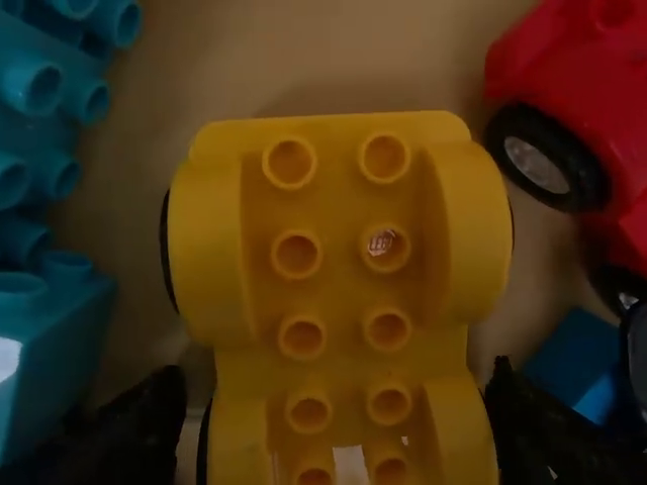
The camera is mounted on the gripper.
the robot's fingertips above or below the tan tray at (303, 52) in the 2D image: below
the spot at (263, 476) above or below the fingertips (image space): below
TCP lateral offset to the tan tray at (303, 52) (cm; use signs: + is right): -0.7
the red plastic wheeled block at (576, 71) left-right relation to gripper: right
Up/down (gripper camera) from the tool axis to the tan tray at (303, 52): up
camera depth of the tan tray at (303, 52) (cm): 8.6
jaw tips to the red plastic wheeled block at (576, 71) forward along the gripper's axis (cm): 0.9
